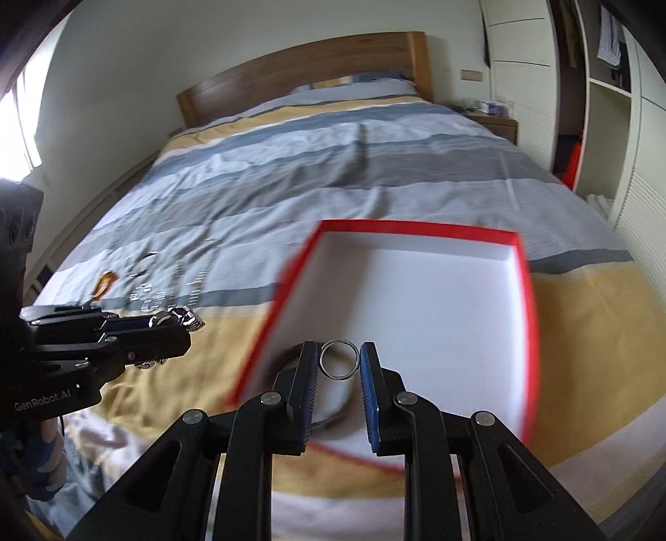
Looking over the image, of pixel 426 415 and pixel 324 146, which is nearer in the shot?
pixel 426 415

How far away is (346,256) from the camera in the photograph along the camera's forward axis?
0.274 meters

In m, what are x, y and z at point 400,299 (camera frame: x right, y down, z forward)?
(0.056, 0.015, 0.227)

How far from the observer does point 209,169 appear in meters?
0.704

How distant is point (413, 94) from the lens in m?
1.091

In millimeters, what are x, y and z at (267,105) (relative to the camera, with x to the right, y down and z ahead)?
(-425, -1055, 1208)

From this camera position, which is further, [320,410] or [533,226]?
[533,226]

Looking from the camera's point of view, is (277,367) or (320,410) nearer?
(320,410)

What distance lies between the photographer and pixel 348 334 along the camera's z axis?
0.711ft

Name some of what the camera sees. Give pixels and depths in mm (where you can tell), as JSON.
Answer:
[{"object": "bed", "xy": [333, 166], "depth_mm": 456}, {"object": "stiff ring", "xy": [339, 360]}, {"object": "box", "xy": [526, 291], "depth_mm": 158}]

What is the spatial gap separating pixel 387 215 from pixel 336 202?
0.080m

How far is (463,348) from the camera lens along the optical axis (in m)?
0.183

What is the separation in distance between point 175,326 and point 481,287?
9.51 inches

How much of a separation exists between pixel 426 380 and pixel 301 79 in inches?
72.34

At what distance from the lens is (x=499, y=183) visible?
0.321 m

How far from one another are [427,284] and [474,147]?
1.333 feet

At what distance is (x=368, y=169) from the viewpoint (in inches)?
16.69

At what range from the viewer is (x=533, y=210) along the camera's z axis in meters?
0.265
